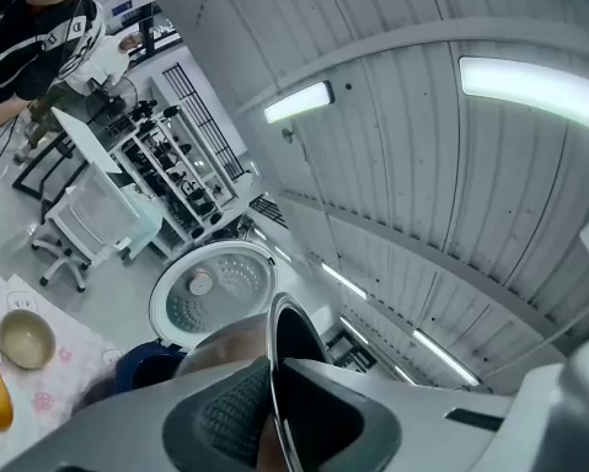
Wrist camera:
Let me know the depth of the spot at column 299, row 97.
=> About 64.9 inches
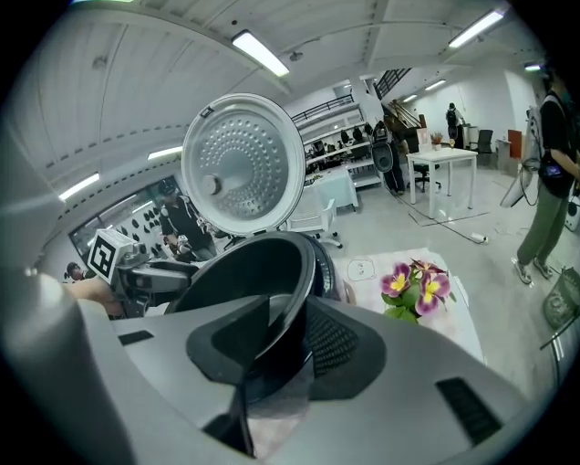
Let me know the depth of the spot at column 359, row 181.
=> About 108.8 inches
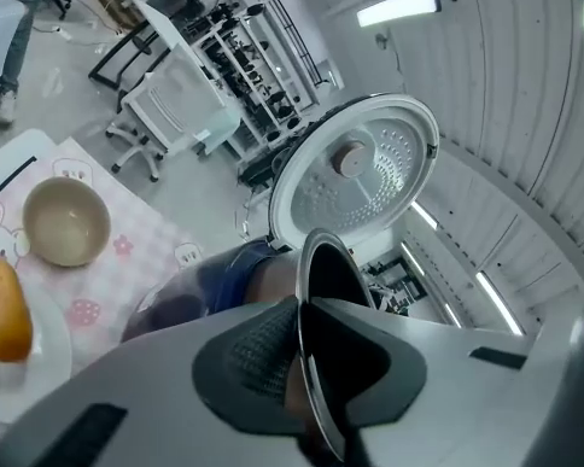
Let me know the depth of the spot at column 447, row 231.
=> About 117.1 inches
